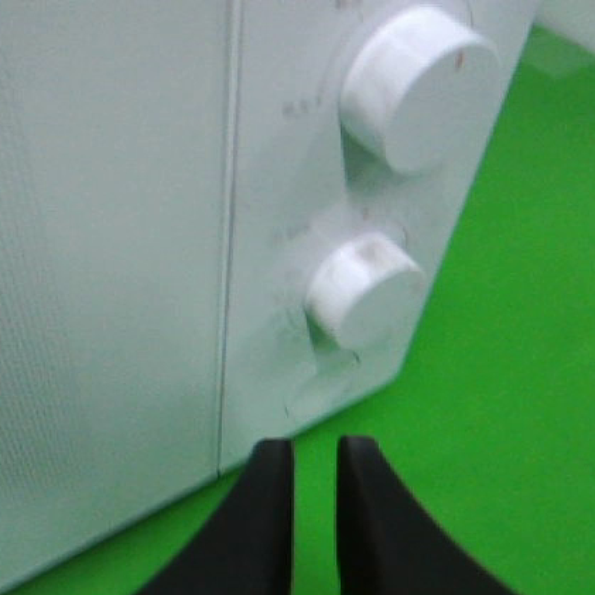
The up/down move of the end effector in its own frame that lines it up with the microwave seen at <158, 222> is 28 millimeters up.
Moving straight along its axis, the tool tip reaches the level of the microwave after 82 millimeters.
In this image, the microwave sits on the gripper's left.
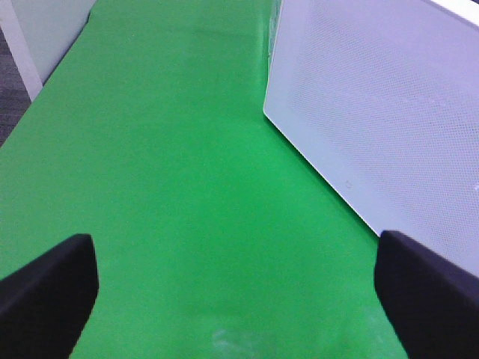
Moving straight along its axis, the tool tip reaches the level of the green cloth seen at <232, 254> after 245 millimeters.
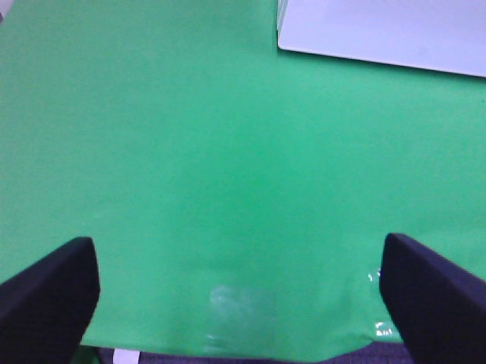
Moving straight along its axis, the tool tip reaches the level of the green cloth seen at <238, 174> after 265 millimeters.
